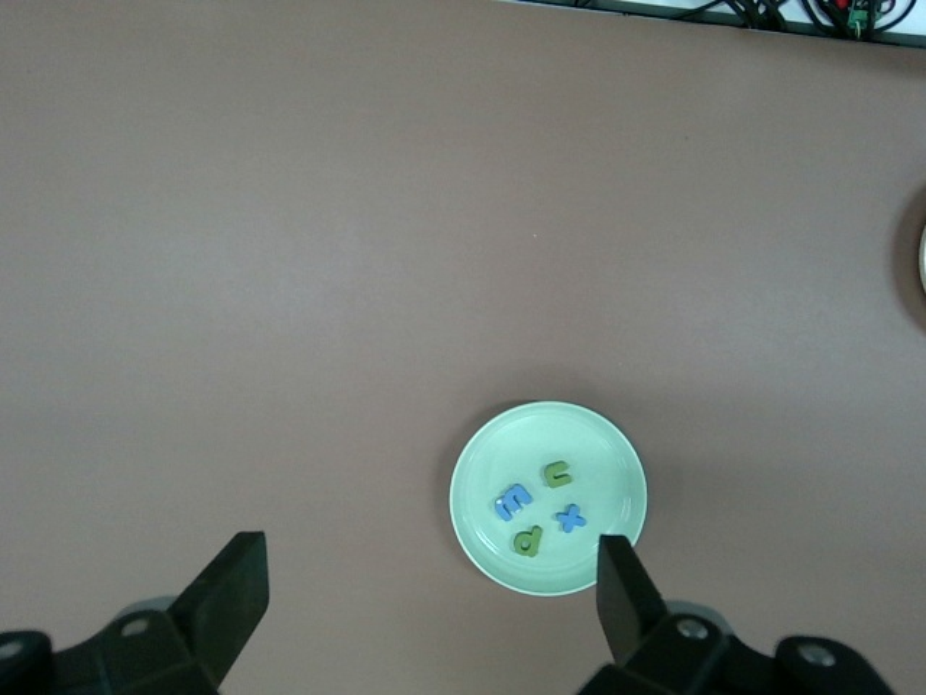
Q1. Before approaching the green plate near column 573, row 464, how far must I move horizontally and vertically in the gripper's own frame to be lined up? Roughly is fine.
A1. right: 0.12 metres, down: 0.09 metres

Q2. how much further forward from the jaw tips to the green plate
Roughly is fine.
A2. about 0.42 metres

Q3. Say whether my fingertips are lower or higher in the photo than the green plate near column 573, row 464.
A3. lower

